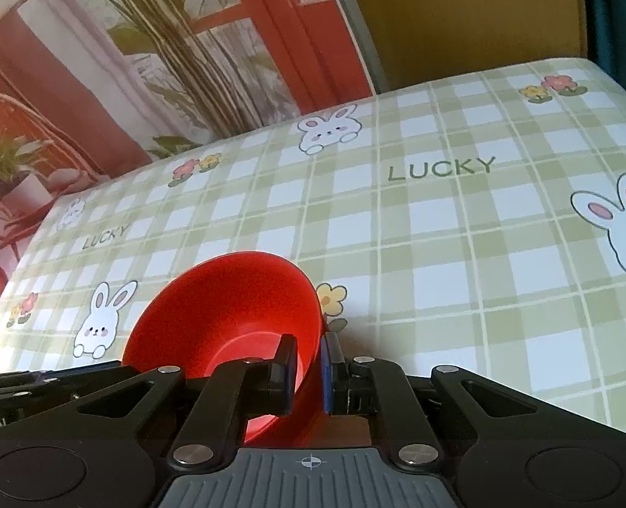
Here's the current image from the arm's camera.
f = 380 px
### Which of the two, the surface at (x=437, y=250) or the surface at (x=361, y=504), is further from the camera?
surface at (x=437, y=250)

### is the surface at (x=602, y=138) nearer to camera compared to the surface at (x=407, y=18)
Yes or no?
Yes.

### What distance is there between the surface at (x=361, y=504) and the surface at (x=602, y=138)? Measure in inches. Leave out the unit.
14.4

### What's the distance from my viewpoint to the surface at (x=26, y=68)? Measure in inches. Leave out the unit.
16.9

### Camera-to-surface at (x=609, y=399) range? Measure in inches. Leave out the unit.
6.0

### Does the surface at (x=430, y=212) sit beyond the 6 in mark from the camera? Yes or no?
Yes.

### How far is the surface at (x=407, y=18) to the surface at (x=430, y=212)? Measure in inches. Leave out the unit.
11.5

